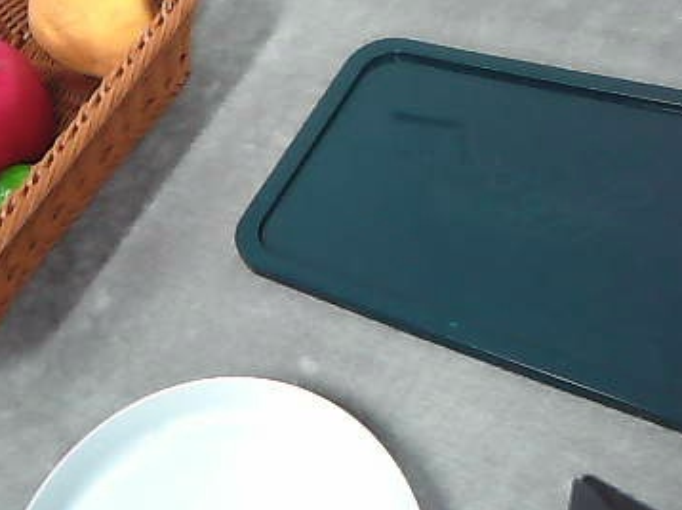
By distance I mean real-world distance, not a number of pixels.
The straight-line distance between pixel 189,94 and pixel 625,193 is 10.0 inches.
The estimated depth of pixel 343,394 from the camera is 15.1 inches.
Pixel 625,193 appears at a camera distance of 15.9 inches.
From the viewpoint of this photo, pixel 256,387 is 14.7 inches away.
Between pixel 189,94 and pixel 31,465, the one closer to the camera is pixel 31,465.
